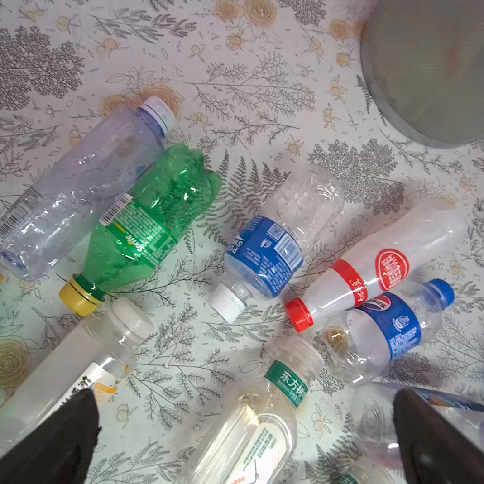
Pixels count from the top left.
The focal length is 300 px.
- Suppose the image were accidentally flipped horizontally. Would the red cap at (298, 312) then show up to the left or right of the white cap at (225, 302)?
[A] right
[B] left
- B
- To pass between the blue cap at (443, 291) and the white cap at (225, 302) without going around either, which side of the blue cap at (443, 291) should the fingers skim past, left or right?
[A] left
[B] right
- A
- Suppose the blue cap at (443, 291) gets bumped leftward in the photo. Does that move it toward the centre?
[A] yes
[B] no
- A
- Hit the green Sprite bottle at (138, 231) sideways toward the nearest side edge of the frame. Which way is that, left or right?
[A] right
[B] left
- B
- After rotating the image a quarter turn to the left, would the red cap at (298, 312) sit below or above the green Sprite bottle at (138, 231)?
[A] below
[B] above
- B
